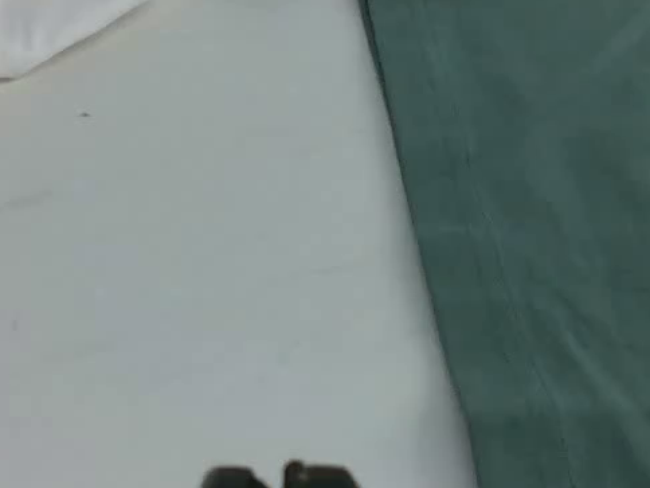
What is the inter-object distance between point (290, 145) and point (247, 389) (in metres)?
0.11

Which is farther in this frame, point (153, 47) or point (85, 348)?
point (153, 47)

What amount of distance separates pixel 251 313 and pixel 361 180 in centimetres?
6.7

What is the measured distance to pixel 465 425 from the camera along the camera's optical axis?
0.29 m

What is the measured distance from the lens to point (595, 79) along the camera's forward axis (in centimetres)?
40.7

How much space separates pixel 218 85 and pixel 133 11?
6.6 centimetres

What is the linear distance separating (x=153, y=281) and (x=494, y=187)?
106mm

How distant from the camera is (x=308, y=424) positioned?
297 millimetres

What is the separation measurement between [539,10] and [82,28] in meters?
0.17

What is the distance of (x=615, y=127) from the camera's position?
38.6cm

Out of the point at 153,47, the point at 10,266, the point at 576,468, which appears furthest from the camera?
the point at 153,47

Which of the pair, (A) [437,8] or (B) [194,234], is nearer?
(B) [194,234]

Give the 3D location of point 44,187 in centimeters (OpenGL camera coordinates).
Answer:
(-8.8, 1.8, -37.8)

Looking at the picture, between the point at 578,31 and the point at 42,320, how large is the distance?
0.22 m

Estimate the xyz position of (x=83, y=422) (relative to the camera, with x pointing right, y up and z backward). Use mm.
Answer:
(-60, -45, -300)

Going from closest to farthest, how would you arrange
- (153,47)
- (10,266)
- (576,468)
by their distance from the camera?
(576,468)
(10,266)
(153,47)

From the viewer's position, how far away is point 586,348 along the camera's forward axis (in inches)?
12.29

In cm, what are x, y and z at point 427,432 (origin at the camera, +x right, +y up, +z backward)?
(2.5, -4.5, -29.4)

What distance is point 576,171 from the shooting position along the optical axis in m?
0.37

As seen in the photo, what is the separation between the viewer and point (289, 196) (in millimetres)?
369

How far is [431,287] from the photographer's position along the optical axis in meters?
0.33

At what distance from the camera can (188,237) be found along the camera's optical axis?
355mm

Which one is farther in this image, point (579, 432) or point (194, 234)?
point (194, 234)
